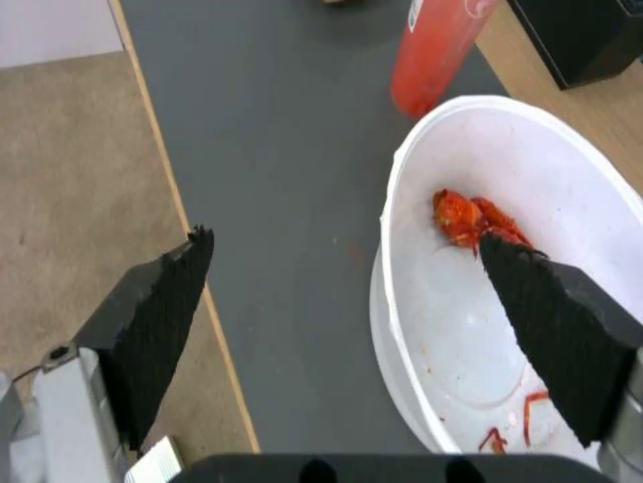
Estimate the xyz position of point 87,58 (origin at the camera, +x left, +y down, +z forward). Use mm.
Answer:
(823, -482, 1123)

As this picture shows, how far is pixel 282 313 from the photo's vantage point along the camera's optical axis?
0.884 feet

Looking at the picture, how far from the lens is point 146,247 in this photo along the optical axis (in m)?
0.979

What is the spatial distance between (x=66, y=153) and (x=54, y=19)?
0.317m

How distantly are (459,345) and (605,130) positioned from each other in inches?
13.13

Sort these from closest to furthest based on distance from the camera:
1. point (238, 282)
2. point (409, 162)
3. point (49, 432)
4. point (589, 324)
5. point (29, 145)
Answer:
point (49, 432) → point (589, 324) → point (409, 162) → point (238, 282) → point (29, 145)

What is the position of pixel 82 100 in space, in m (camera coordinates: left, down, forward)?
(0.805, -0.356, 1.078)

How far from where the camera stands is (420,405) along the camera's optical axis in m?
0.176

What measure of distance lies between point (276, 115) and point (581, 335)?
0.980 feet

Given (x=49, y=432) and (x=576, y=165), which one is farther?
(x=576, y=165)

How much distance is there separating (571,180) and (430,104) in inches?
5.59

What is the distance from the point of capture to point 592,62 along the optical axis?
16.06 inches

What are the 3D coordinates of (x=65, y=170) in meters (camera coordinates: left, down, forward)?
(0.803, -0.168, 1.005)

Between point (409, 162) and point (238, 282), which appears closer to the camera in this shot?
point (409, 162)

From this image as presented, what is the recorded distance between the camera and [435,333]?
0.288 meters

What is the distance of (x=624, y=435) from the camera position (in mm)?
73

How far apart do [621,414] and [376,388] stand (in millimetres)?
200

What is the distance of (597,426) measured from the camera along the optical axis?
7.8 cm

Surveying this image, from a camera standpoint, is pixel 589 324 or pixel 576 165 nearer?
pixel 589 324

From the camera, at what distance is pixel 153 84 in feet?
1.050

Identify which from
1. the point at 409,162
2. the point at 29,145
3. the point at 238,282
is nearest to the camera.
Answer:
the point at 409,162

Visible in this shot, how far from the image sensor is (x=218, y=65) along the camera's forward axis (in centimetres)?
34.1
